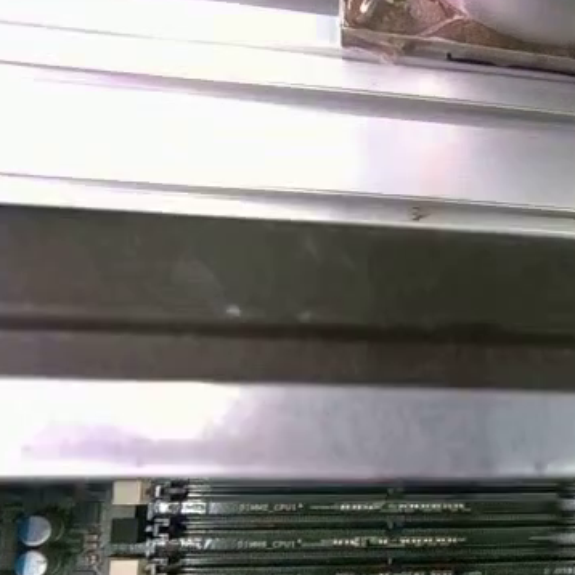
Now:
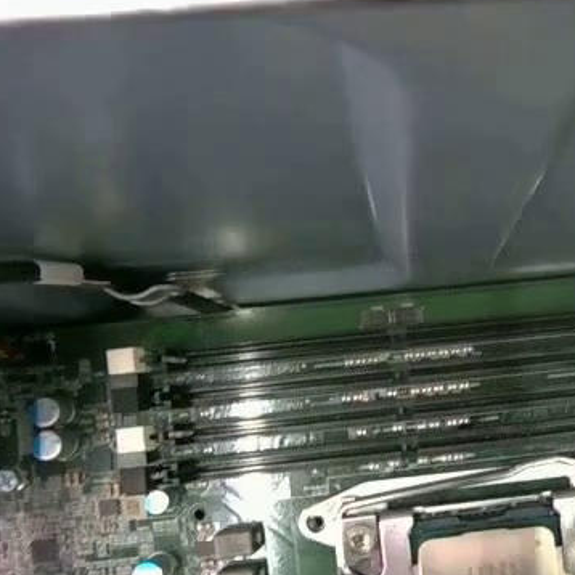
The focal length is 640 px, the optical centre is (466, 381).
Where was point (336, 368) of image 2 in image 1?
[331, 511]
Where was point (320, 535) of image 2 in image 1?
out of view
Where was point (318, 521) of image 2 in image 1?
out of view
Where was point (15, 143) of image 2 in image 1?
moved
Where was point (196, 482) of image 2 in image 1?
out of view
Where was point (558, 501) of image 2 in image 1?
out of view
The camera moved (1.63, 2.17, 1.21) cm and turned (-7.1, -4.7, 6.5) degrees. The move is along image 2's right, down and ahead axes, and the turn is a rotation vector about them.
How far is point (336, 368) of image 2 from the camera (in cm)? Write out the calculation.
In image 1: (331, 511)
Lens distortion: small
With the camera's turn undone = (331, 511) rotated by (7.1, 4.7, -6.5) degrees = (398, 440)
Disparity in y = 440 - 368 = 72 px
Pixels from centre = 440 - 381 = 59 px
Depth = (focal length × move down - pixels from centre × move ahead) / disparity = (640 × 2.17 - 59 × 1.21) / 72 = (1388.8 - 71.39) / 72 = 1317.41 / 72 = 18.3 cm
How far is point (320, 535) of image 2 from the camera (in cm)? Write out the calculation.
In image 1: out of view, so can't triangulate
Depth ≈ 18.0 cm
